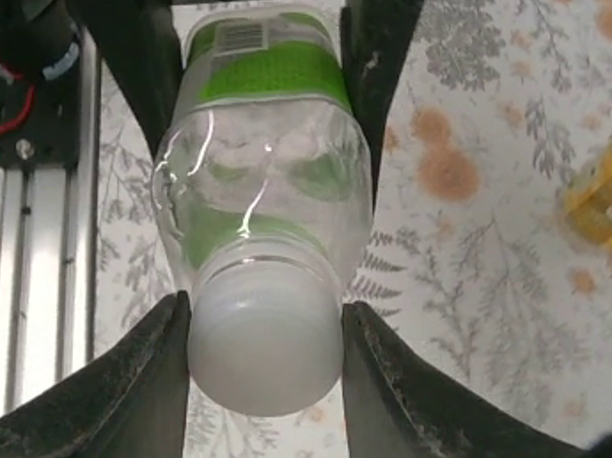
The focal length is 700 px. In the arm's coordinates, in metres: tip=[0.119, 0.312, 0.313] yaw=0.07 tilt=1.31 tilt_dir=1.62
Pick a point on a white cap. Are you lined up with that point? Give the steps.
White cap: at (265, 331)
Spot straight below the gripper: (266, 312)
Offset right in the image ≈ -0.002 m
Offset up in the image ≈ -0.008 m
Image right, in the arm's axes = (cos(yaw), sin(yaw)) = (cos(0.07), sin(0.07)) = (0.998, 0.070)
Image up, in the arm's axes = (-sin(yaw), cos(yaw)) = (-0.070, 0.998)
Move = offset right × image right + offset up × image up = -0.002 × (0.998, 0.070) + (-0.008) × (-0.070, 0.998) = (-0.001, -0.008) m
New position = tip + move = (0.119, 0.312) + (-0.001, -0.008) = (0.118, 0.304) m
Length of the move = √((-0.001)² + (-0.008)²) = 0.008 m
Lined up (within 0.02 m)? 0.008 < 0.02, so yes
